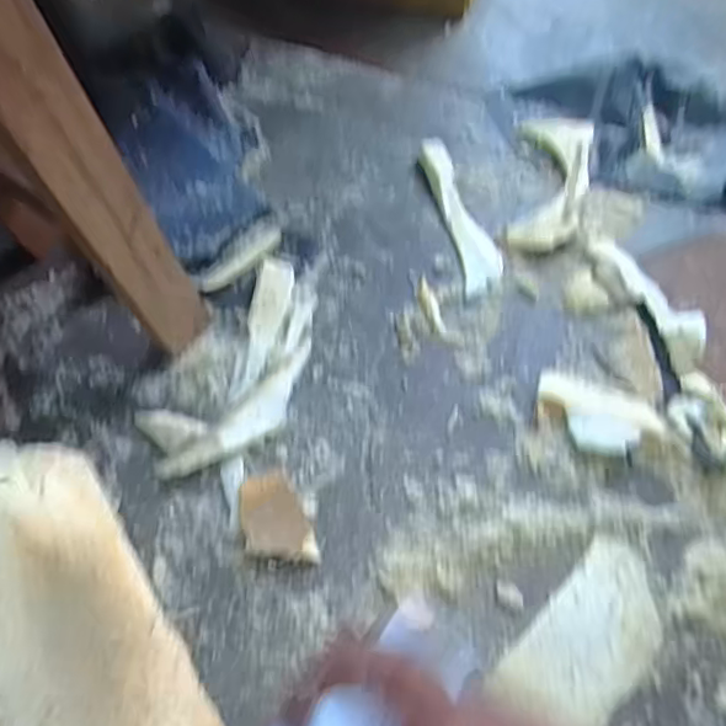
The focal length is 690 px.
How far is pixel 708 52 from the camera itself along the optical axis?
1218 millimetres

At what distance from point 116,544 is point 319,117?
26.64 inches

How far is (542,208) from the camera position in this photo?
769 millimetres

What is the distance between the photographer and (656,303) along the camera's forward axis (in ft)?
2.264

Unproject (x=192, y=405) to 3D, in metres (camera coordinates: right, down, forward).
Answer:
(-0.157, 0.039, 0.639)

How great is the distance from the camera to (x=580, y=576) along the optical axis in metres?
0.553

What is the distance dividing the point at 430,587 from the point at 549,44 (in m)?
1.018

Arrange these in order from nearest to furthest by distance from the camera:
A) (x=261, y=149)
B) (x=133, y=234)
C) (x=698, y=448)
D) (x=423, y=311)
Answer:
(x=133, y=234) → (x=698, y=448) → (x=423, y=311) → (x=261, y=149)

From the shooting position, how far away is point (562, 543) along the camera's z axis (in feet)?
1.869

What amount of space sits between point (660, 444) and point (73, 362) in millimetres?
548

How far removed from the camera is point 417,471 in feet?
1.987

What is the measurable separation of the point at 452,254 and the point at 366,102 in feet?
0.901

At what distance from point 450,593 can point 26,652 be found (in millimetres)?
342

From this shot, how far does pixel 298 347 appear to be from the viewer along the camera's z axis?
2.204ft

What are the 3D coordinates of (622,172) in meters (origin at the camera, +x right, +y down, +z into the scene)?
(0.303, -0.223, 0.810)

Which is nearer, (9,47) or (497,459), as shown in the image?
(9,47)

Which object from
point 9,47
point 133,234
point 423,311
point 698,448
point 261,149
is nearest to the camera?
point 9,47

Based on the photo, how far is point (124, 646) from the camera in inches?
11.07

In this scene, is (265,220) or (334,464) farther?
(265,220)

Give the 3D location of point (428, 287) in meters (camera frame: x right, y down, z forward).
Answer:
(0.068, -0.079, 0.720)

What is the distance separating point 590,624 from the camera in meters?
0.530

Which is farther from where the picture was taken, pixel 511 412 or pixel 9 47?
pixel 511 412

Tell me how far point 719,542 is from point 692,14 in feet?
3.575
